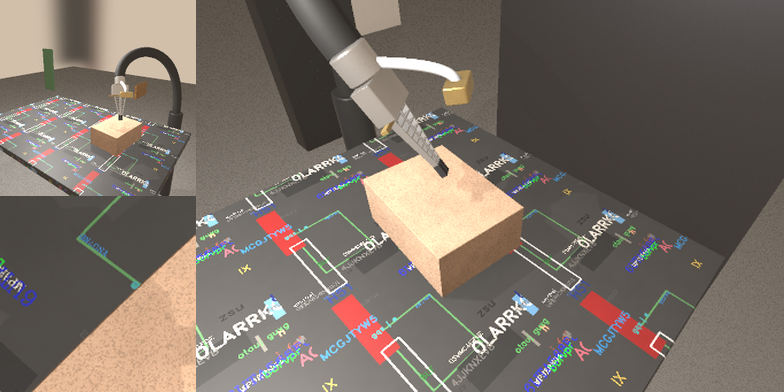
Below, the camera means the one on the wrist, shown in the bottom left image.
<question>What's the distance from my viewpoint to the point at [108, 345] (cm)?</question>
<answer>Looks like 15.0 cm.</answer>
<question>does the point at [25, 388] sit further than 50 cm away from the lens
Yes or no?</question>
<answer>no</answer>
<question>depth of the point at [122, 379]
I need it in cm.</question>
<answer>It's about 14.5 cm away.</answer>
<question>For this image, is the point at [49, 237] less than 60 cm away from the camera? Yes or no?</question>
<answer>yes</answer>
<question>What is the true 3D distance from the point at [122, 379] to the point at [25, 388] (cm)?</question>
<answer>About 11.5 cm.</answer>
